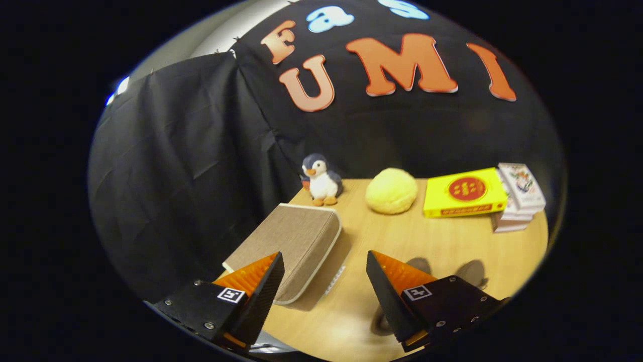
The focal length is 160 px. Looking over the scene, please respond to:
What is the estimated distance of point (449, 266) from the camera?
0.274 meters

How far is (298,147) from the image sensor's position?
102.8 centimetres

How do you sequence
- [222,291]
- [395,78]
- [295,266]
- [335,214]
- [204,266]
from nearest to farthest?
[222,291], [295,266], [335,214], [395,78], [204,266]

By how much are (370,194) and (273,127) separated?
82.4 centimetres

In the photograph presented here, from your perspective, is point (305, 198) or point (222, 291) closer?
point (222, 291)

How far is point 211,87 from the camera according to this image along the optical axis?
0.657 metres

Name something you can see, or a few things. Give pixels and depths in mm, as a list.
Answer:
- yellow fluffy ball [392,191]: 470 mm
- wooden table [441,246]: 335 mm
- beige fabric storage box [294,246]: 304 mm
- penguin plush [321,181]: 648 mm
- yellow flat box [464,192]: 372 mm

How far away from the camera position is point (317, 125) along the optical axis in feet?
2.721

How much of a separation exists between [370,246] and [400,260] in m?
0.102

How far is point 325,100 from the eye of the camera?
693mm

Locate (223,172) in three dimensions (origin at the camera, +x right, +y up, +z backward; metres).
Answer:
(-0.596, 0.100, -0.811)

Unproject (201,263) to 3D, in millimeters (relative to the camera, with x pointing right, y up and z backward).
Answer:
(-719, -498, -639)

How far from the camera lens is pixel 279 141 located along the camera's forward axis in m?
1.026

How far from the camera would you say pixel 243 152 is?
0.917m

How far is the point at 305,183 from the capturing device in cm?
70.5

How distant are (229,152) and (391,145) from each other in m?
0.872

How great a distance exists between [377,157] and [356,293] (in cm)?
66.4

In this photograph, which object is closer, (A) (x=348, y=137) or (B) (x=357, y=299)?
(B) (x=357, y=299)
